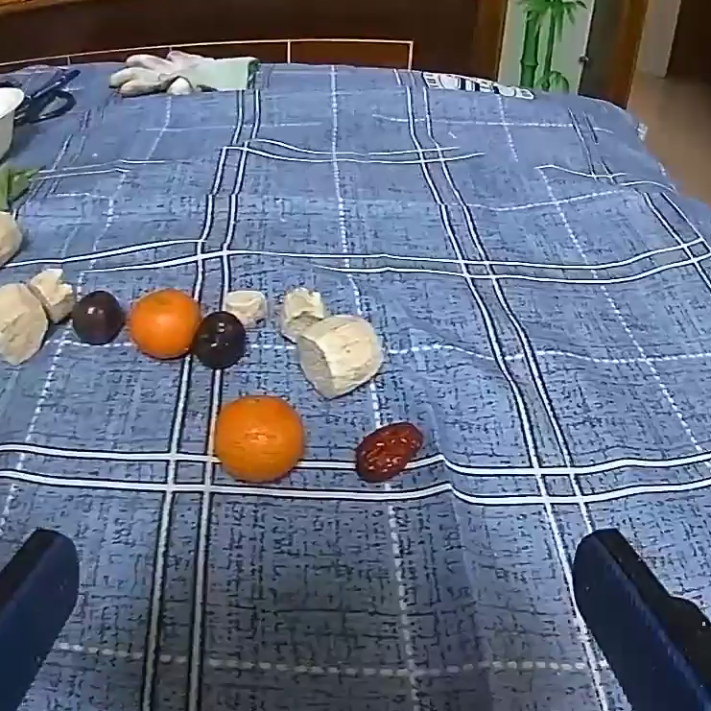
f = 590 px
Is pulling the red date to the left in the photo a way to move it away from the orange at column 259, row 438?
no
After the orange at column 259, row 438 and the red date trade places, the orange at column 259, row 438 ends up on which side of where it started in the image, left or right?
right
